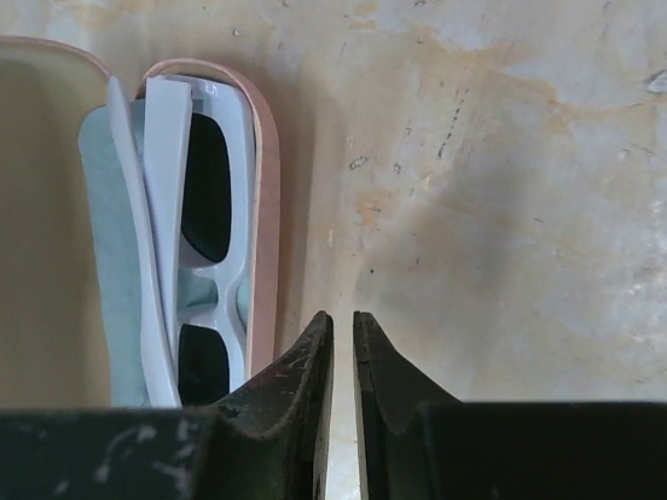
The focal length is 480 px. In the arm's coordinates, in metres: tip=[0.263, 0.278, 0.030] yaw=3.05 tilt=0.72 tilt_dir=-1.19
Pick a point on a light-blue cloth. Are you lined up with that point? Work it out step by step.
Light-blue cloth: at (117, 261)
Going straight down, the gripper lands at: (366, 302)
Error right in the picture ≈ -0.075 m
Error up in the picture ≈ 0.015 m
Picture right, in the arm's axes = (cos(yaw), sin(yaw)) = (cos(3.05), sin(3.05)) = (-0.996, 0.091)
Picture up, in the arm's axes = (-sin(yaw), cos(yaw)) = (-0.091, -0.996)
Move = error right * picture right + error up * picture up = -0.075 * (-0.996, 0.091) + 0.015 * (-0.091, -0.996) = (0.073, -0.022) m
Goal = tip + move = (0.263, 0.278) + (0.073, -0.022) = (0.336, 0.256) m
Length of the move = sqrt(0.073^2 + (-0.022)^2) = 0.076 m
Lined up (within 0.02 m)? 0.076 >= 0.02, so no
